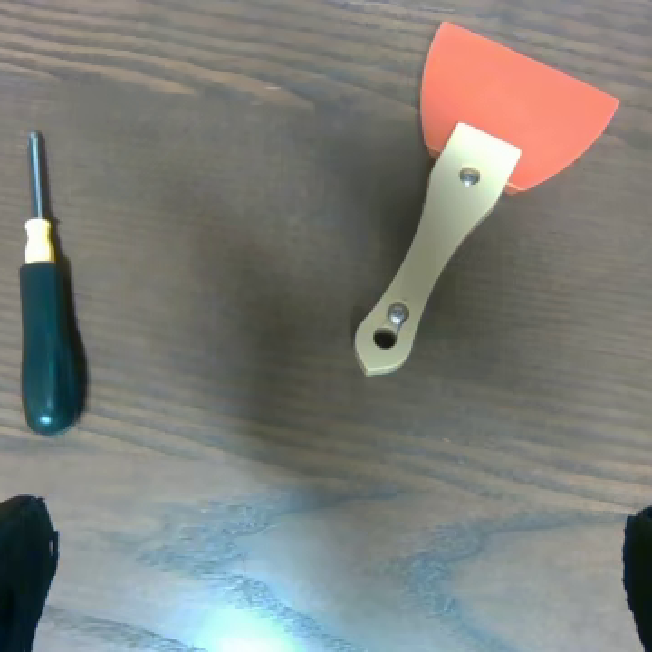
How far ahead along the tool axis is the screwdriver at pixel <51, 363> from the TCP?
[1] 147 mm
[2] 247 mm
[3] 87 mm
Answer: [1]
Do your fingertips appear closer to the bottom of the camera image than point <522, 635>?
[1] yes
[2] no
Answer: [2]
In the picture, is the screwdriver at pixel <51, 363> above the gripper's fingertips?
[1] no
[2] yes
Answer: [2]
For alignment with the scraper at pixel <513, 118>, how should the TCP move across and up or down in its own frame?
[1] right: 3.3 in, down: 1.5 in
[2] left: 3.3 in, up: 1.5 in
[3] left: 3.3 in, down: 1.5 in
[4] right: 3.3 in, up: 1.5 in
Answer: [4]
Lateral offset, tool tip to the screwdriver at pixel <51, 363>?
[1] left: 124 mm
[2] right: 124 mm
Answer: [1]
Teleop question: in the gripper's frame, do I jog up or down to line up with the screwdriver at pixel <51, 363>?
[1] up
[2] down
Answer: [2]
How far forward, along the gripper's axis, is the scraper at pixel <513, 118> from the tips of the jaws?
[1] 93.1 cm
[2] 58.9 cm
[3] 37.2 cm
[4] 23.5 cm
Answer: [4]
